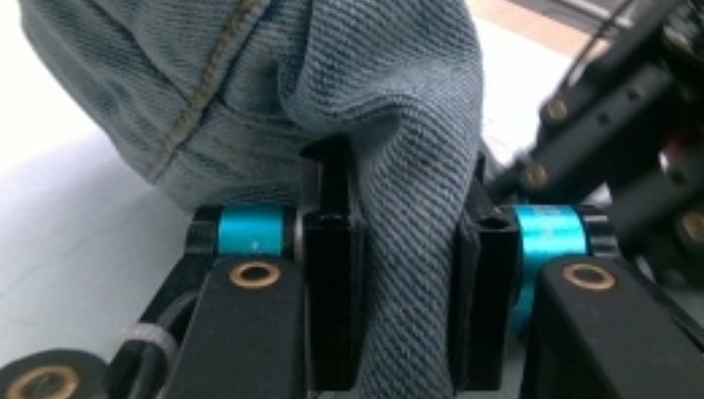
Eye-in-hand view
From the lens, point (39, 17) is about 10.8 cm away.
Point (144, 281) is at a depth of 17.5 cm.
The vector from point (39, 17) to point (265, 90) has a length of 4.9 cm.
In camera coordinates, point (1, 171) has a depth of 19.5 cm.
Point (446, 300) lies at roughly 8.6 cm from the camera.
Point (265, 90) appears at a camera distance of 9.6 cm.
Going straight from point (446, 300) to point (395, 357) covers 1.1 cm.
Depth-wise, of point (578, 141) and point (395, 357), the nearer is point (395, 357).
